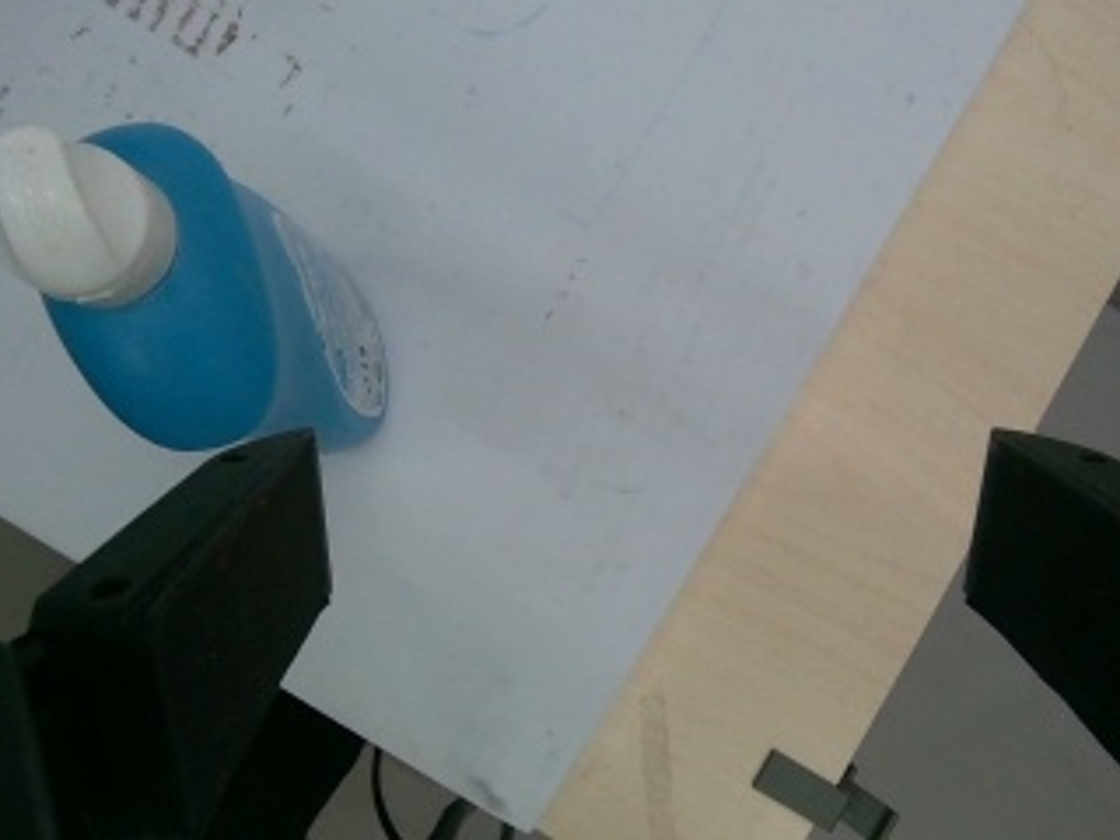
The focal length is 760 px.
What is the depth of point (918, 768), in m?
1.093
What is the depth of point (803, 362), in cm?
35.7
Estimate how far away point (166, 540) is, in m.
0.069
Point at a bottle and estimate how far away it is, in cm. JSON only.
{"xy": [208, 313], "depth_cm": 18.2}
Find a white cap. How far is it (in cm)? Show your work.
Position in the image: (85, 211)
Edges: (50, 295), (99, 149)
Apparent size = √((99 − 50)² + (295 − 149)²) = 154 px
Physical size ≈ 3.2 cm
Depth = focal length × physical size ÷ apparent size = 760 × 3.2 ÷ 154 = 15.8 cm
